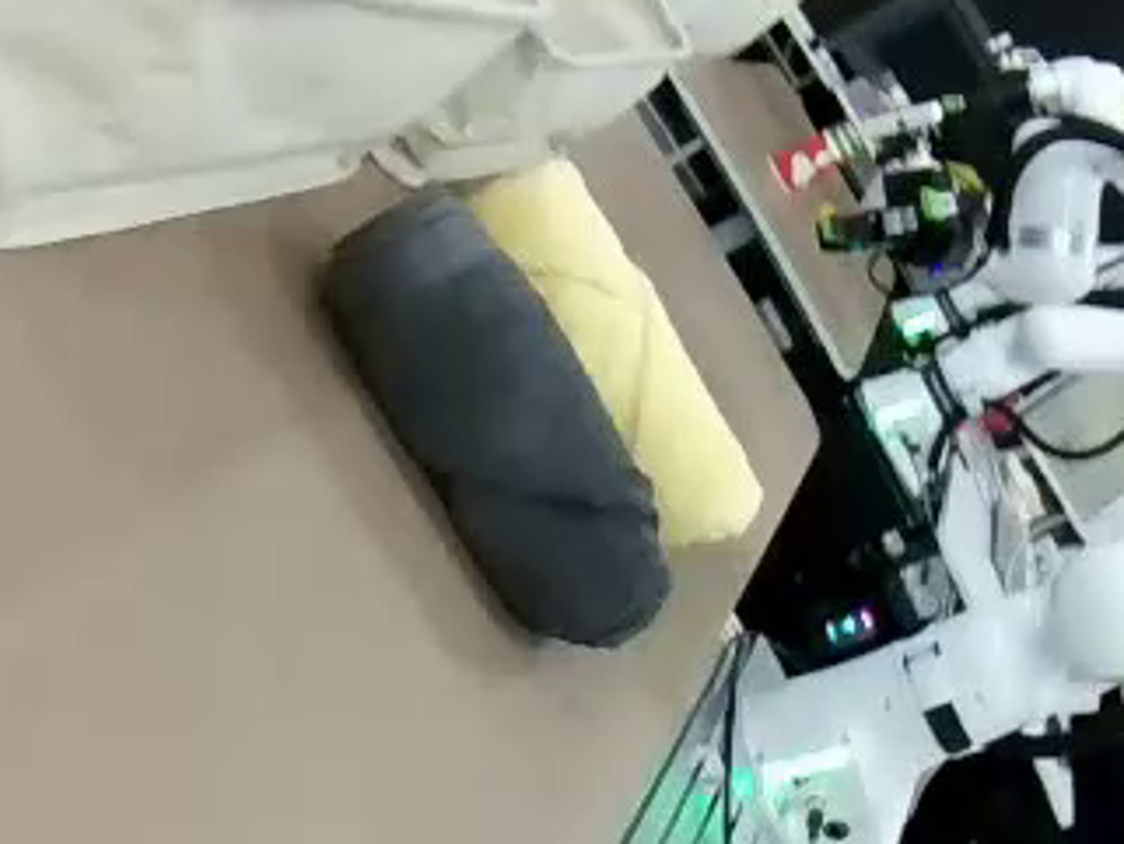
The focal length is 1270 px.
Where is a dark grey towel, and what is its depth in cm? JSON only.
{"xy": [467, 365], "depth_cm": 51.1}
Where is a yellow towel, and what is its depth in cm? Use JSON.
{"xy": [537, 211], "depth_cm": 64.8}
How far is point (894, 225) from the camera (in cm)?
108.2
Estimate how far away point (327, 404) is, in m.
0.513
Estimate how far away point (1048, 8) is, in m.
3.435
